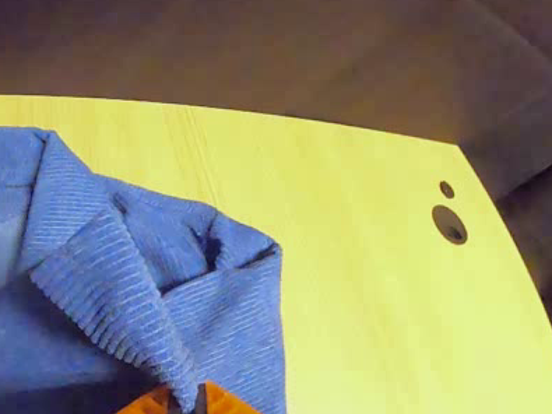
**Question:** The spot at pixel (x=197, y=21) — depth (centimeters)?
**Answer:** About 31.3 centimeters.

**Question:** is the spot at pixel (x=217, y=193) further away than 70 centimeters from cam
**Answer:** No.

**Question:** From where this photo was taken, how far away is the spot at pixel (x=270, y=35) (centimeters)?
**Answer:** I'd say 33.8 centimeters.

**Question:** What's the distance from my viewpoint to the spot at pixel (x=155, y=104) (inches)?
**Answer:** Estimated at 16.0 inches.

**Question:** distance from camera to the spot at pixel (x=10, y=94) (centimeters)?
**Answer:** Approximately 33.2 centimeters.

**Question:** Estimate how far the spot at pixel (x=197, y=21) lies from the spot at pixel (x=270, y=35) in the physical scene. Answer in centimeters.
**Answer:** It comes to 6.0 centimeters.

